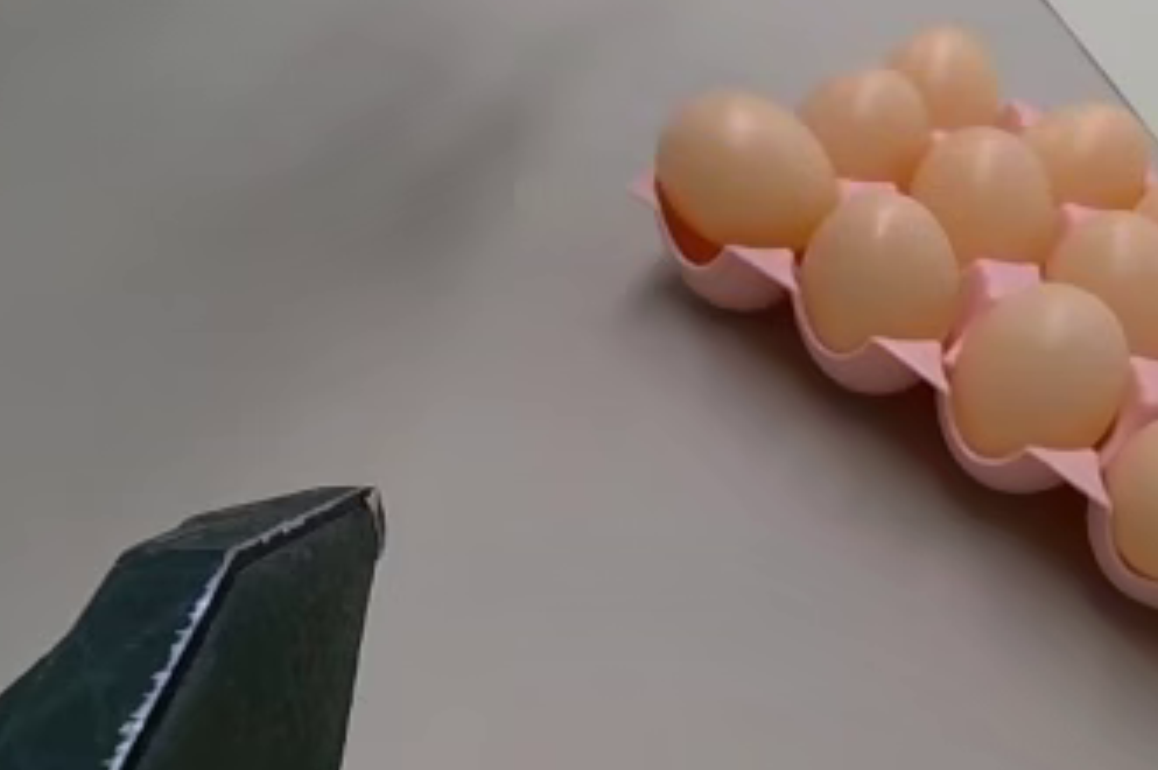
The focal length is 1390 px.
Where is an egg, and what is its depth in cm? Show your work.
Pixel: (1037, 376)
Endpoints: (951, 378), (1128, 358)
Apparent size = √((1128 - 951)² + (378 - 358)²) = 178 px
Physical size ≈ 3.9 cm
Depth = focal length · physical size / apparent size = 1390 · 3.9 / 178 = 30.5 cm
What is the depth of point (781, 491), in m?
0.333
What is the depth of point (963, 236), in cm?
34.3
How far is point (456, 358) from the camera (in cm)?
33.4
